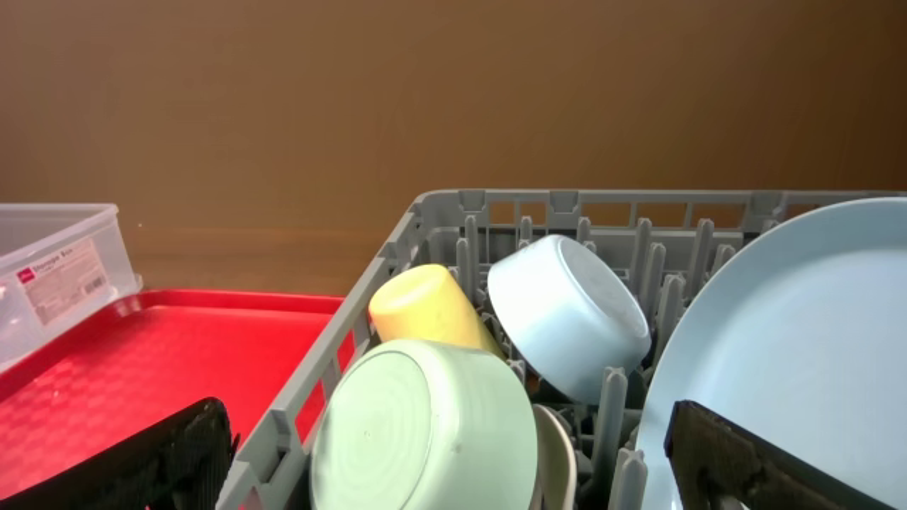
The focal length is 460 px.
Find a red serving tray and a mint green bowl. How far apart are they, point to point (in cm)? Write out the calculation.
Red serving tray: pixel (172, 347), depth ≈ 42.9 cm
Mint green bowl: pixel (427, 445), depth ≈ 18.2 cm
Offset in the image plane ≈ 25.2 cm
Depth offset = 42.9 - 18.2 = 24.7 cm
Straight-line distance = sqrt(offset in the image plane^2 + depth offset^2) = sqrt(25.2^2 + 24.7^2) = 35.3 cm
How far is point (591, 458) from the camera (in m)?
0.27
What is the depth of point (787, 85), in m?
0.50
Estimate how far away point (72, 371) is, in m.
0.41
